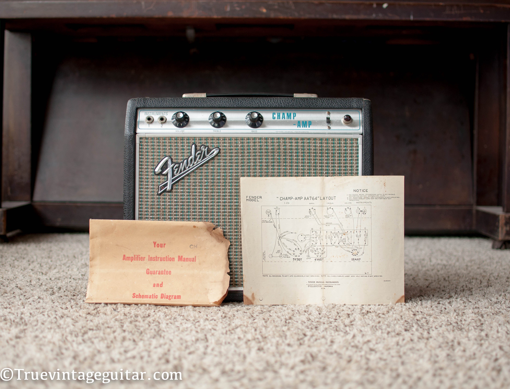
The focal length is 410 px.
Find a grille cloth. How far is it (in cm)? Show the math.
Position in the image: (225, 176)
Endpoints: (138, 198), (357, 150)
Span in the image = √((357 - 138)² + (198 - 150)²) = 224 px
Actual span ≈ 39.1 cm
Depth = focal length × actual span / span in the image = 410 × 39.1 / 224 = 71.6 cm
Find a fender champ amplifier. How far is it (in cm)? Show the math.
Position in the image: (234, 148)
Endpoints: (124, 177), (370, 126)
Span in the image = √((370 - 124)² + (177 - 126)²) = 251 px
Actual span ≈ 44.1 cm
Depth = focal length × actual span / span in the image = 410 × 44.1 / 251 = 72.0 cm
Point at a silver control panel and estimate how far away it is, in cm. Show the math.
Position in the image: (248, 120)
Endpoints: (136, 122), (361, 123)
Span in the image = √((361 - 136)² + (123 - 122)²) = 225 px
Actual span ≈ 39.6 cm
Depth = focal length × actual span / span in the image = 410 × 39.6 / 225 = 72.2 cm
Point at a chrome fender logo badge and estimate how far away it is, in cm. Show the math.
Position in the image: (183, 166)
Endpoints: (158, 187), (219, 147)
Span in the image = √((219 - 158)² + (187 - 147)²) = 73 px
Actual span ≈ 12.7 cm
Depth = focal length × actual span / span in the image = 410 × 12.7 / 73 = 71.3 cm
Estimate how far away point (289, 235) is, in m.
0.68
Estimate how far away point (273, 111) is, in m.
0.72
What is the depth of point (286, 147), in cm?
70.8
